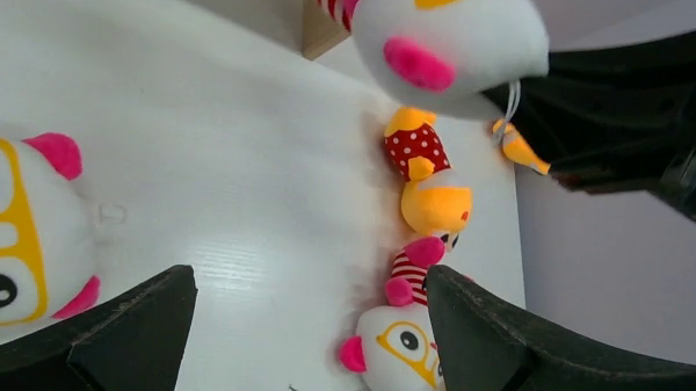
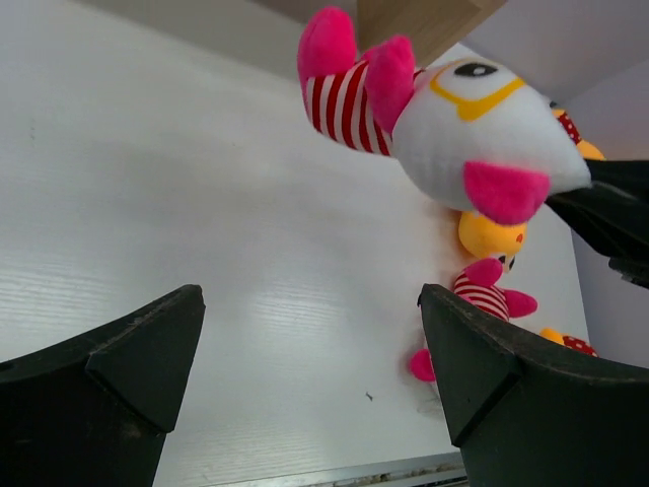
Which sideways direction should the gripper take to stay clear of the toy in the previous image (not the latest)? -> Right.
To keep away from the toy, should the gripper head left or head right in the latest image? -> Left.
